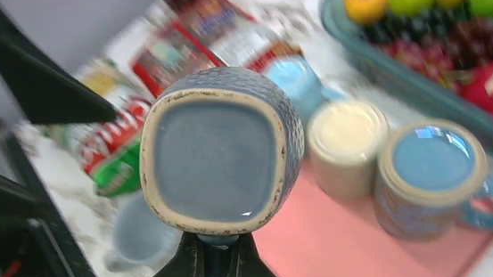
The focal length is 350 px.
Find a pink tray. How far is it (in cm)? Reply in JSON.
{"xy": [327, 248], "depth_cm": 40.4}
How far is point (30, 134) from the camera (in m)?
0.658
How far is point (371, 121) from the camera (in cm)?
35.9
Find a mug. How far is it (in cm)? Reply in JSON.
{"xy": [432, 163], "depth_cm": 29.3}
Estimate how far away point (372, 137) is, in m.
0.351
